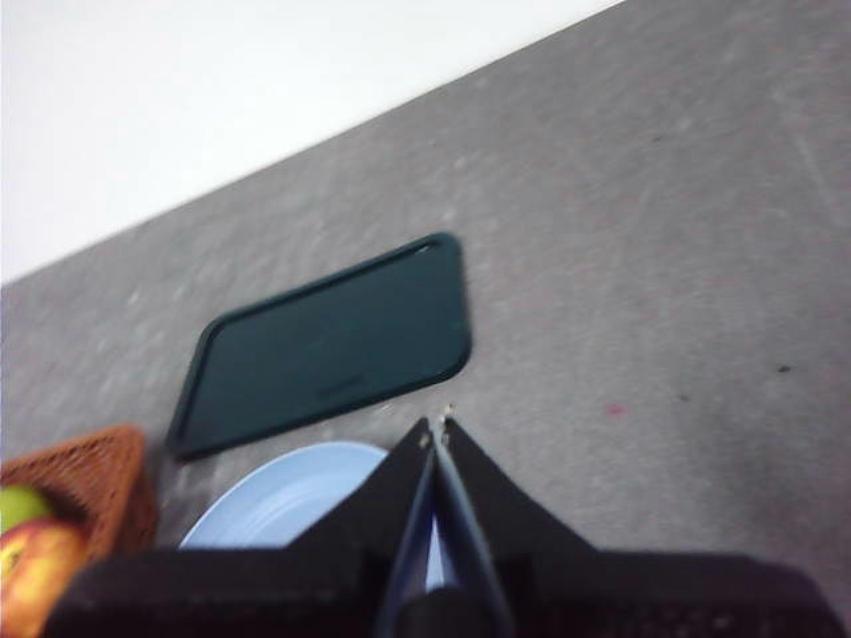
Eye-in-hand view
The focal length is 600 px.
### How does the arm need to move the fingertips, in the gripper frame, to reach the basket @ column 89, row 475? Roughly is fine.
left by 261 millimetres, down by 203 millimetres, forward by 276 millimetres

